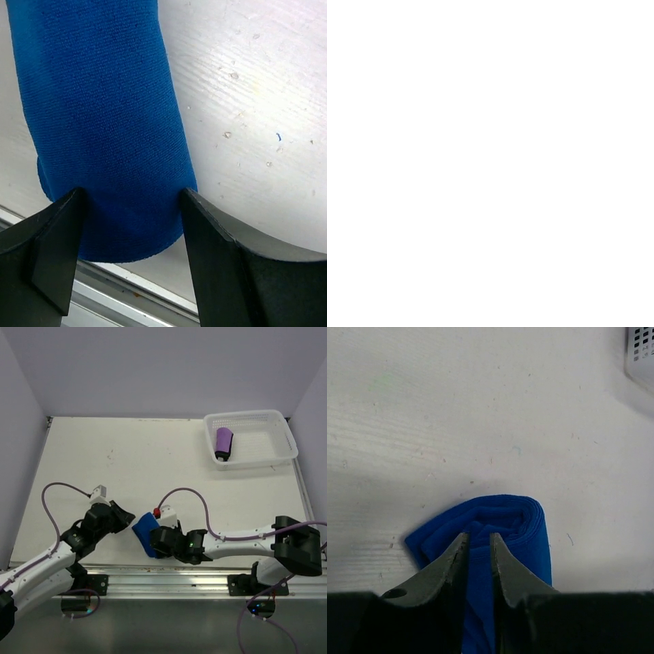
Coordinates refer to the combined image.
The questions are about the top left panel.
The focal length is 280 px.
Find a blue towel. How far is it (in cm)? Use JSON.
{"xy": [101, 115], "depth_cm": 13.5}
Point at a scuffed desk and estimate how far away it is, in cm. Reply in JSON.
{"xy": [271, 129], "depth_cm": 17.0}
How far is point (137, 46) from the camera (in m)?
0.14
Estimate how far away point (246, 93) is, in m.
0.17
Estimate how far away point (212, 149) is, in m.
0.18
